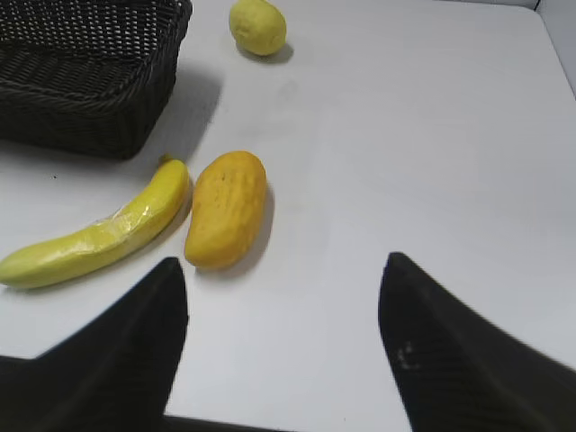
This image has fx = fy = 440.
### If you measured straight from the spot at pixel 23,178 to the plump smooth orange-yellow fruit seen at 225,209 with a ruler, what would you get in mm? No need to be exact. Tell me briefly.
Estimated: 231 mm.

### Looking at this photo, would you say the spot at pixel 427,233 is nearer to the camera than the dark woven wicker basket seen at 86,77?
yep

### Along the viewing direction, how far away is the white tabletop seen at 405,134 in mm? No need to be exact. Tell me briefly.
Maybe 482 mm.

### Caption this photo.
Yellow and orange fruits lie on a pale tabletop beside a dark basket.

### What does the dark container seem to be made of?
Woven wicker or plastic

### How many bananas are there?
There is one banana.

